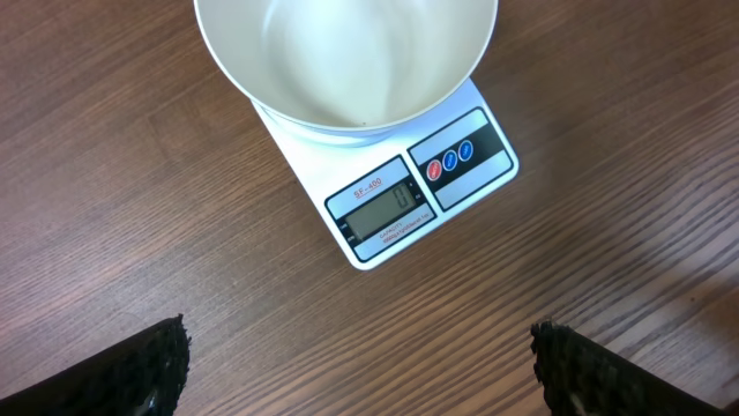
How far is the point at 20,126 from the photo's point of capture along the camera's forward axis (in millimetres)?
290

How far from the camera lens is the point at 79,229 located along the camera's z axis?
0.286 metres

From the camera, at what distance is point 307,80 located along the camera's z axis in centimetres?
26.2

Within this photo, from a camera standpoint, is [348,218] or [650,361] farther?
[650,361]

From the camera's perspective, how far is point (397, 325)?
0.962 ft

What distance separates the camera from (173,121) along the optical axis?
0.296 m

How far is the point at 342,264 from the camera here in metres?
0.294

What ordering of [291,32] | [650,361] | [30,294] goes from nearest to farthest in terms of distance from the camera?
[291,32]
[30,294]
[650,361]

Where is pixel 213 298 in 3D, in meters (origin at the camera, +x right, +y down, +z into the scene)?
(-0.121, 0.069, 0.287)

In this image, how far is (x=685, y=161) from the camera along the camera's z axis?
0.316 meters

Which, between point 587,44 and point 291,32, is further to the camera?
point 587,44

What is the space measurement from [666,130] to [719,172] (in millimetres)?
58

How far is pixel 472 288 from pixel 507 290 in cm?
2.8

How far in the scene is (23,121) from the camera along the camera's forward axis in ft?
0.953

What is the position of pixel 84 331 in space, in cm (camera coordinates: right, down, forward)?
(-21.6, 9.2, 28.0)

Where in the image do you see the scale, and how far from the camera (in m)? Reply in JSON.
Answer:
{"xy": [381, 231], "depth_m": 0.280}

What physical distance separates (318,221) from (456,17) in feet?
0.569

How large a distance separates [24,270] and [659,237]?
506mm
